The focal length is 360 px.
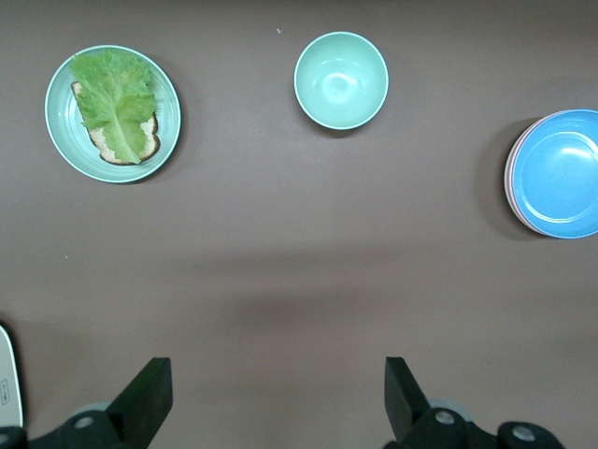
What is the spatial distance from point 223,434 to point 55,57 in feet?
2.215

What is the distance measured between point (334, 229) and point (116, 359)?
0.432m

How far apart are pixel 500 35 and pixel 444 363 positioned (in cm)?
54.4

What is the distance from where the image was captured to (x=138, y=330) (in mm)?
607

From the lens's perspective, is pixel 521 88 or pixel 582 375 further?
pixel 582 375

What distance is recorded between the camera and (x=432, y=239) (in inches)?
23.58

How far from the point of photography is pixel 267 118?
568mm

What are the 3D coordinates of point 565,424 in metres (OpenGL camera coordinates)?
(0.474, -0.351, -0.646)

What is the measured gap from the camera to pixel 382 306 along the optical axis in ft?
2.004

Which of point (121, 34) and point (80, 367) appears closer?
point (121, 34)

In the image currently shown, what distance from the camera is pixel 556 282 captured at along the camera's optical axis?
0.614 m

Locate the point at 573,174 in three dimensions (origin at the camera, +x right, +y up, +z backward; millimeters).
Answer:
(438, 87, -579)

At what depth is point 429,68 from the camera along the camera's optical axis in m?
0.564

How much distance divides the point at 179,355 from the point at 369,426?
13.97 inches

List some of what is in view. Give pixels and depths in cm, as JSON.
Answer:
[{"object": "blue plate", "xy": [560, 174], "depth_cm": 57.9}]

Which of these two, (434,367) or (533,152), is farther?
(434,367)

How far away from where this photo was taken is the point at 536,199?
58.3cm

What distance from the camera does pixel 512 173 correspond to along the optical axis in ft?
1.849
